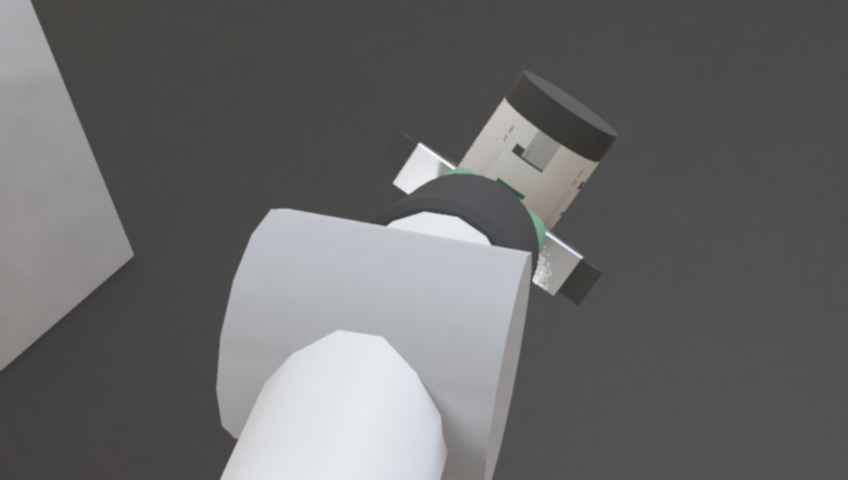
The distance between the camera and the point at (x=498, y=166) comes out to 0.52m.
From the camera's viewpoint, the farther of the point at (x=491, y=414) and the point at (x=27, y=245) is the point at (x=27, y=245).
The z-distance from the camera to the point at (x=226, y=52) is 1.90m.
The distance between the lens and the point at (x=242, y=169) is 1.75m.
Between the point at (x=242, y=169) and the point at (x=491, y=414), the distance is 1.51m.
